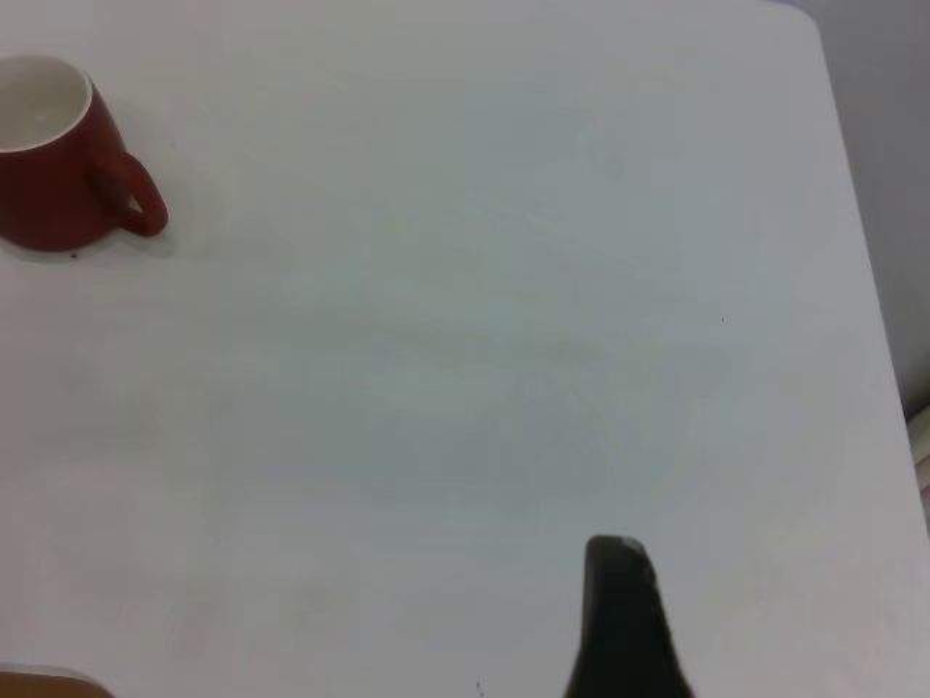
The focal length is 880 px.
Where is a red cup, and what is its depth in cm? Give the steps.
Pixel: (69, 175)
Edge pixels: (83, 71), (83, 245)
Apparent size = 245 - 71 = 174 px
Physical size: about 10.2 cm
Depth = focal length * physical size / apparent size = 880 * 10.2 / 174 = 51.6 cm
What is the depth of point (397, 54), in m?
0.665
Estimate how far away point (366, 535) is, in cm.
47.4
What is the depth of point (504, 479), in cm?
49.7
